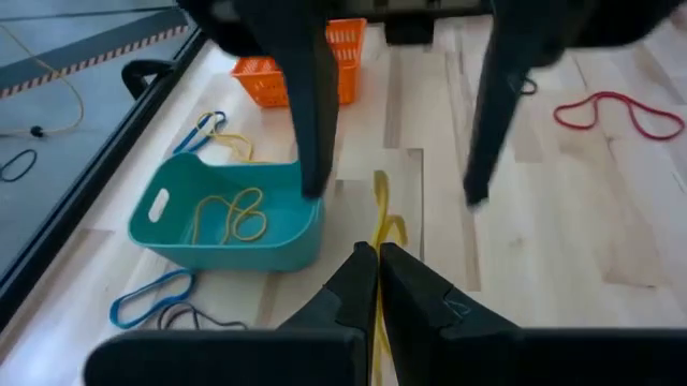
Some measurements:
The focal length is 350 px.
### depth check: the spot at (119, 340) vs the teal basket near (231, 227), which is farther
the teal basket near (231, 227)

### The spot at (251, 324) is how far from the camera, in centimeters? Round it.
27 cm

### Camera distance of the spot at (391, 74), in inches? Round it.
18 in

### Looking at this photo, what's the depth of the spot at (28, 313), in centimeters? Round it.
31 cm

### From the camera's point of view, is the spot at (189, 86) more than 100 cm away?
no

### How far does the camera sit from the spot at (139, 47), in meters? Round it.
2.54 m

